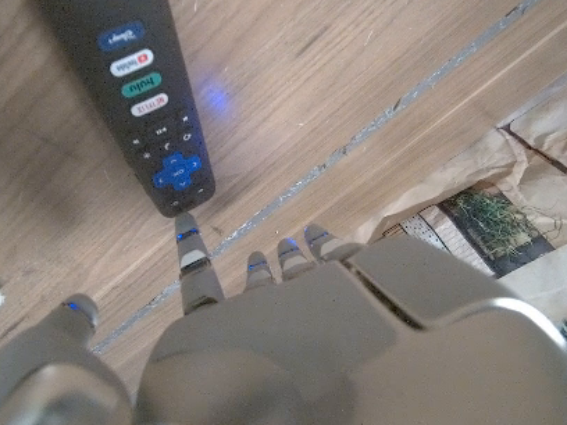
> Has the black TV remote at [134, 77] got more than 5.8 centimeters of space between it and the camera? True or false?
True.
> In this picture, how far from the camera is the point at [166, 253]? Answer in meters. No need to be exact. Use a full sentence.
Along the camera's viewing axis, the point at [166, 253] is 0.26 meters out.
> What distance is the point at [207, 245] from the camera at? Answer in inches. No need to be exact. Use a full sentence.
Measured from the camera, the point at [207, 245] is 12 inches away.
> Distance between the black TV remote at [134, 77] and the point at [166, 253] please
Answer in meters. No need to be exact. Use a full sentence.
Measured in 3D, the distance from the black TV remote at [134, 77] to the point at [166, 253] is 0.18 meters.
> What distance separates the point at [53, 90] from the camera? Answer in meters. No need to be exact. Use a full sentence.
The camera sees the point at [53, 90] at a depth of 0.12 meters.
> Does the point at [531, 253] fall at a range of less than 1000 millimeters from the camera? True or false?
True.
